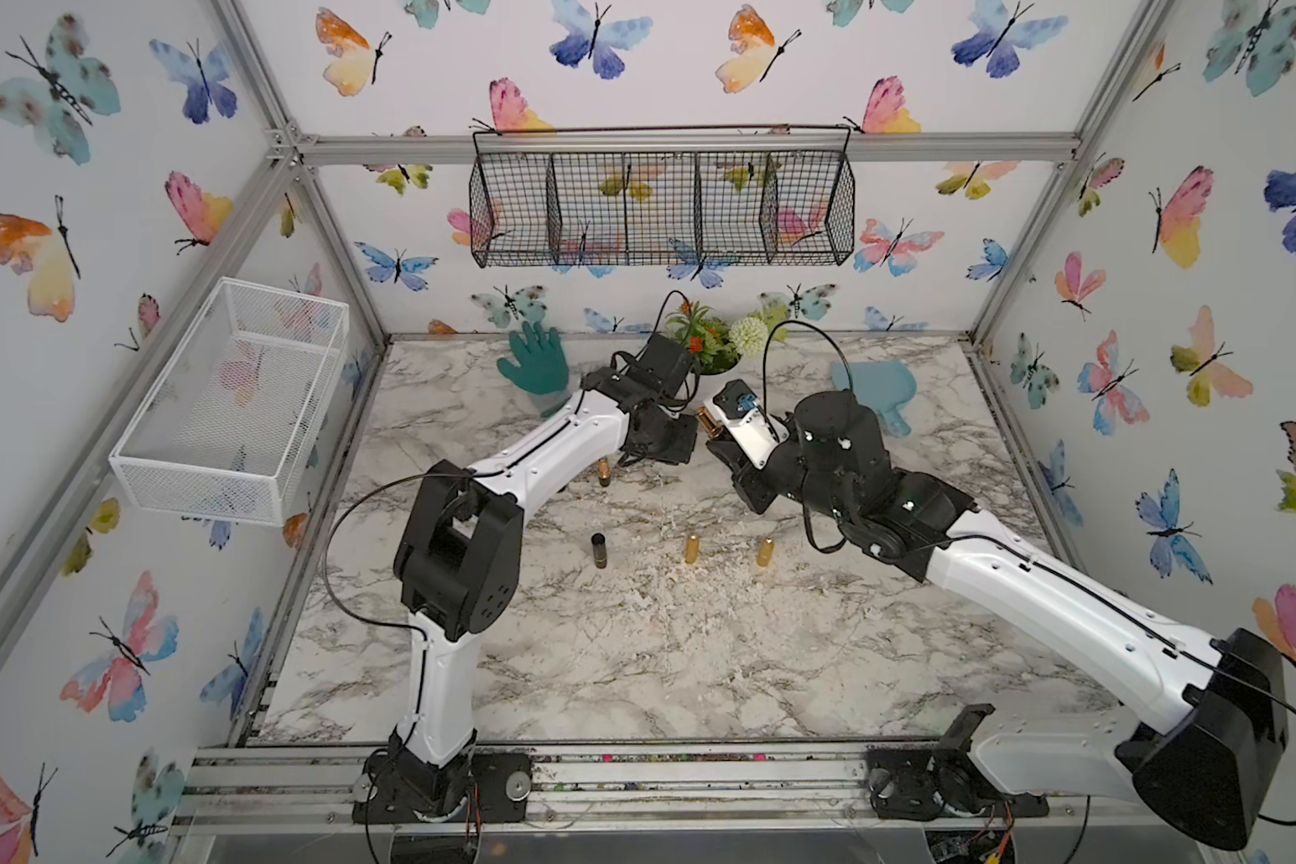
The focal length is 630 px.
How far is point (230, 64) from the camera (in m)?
0.840
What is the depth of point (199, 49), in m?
0.793
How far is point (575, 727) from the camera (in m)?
0.801
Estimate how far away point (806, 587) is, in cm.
91.7
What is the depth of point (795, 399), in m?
1.140
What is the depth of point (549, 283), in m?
1.183
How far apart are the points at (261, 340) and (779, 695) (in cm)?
81.6
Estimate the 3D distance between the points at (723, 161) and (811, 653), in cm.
71.5
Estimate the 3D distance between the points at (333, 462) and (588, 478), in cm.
46.4
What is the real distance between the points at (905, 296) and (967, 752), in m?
0.790
